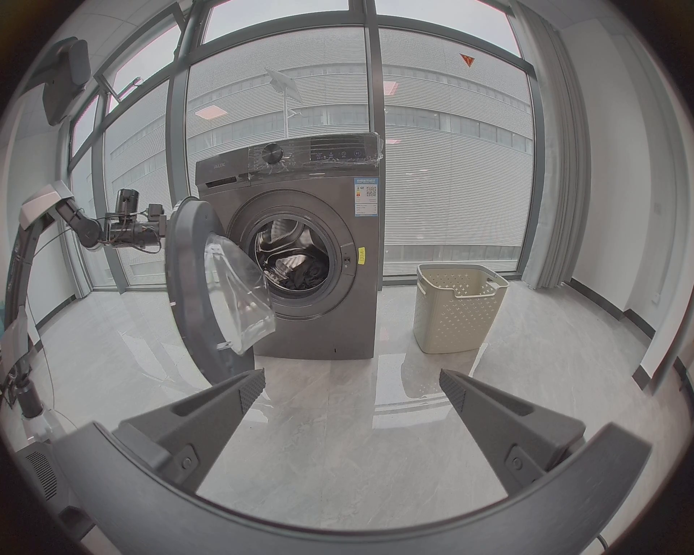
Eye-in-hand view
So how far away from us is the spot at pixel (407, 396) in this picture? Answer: 60.8 cm
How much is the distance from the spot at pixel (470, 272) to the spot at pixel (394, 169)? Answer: 77.5 cm
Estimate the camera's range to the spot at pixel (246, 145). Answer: 102.8 cm
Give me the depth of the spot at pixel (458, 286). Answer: 88.5 cm
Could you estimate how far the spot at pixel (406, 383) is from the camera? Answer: 65.7 cm
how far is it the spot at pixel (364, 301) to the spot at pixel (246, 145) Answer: 129.4 cm
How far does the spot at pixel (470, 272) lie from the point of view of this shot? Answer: 85.2 cm
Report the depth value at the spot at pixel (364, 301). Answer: 64.7 cm
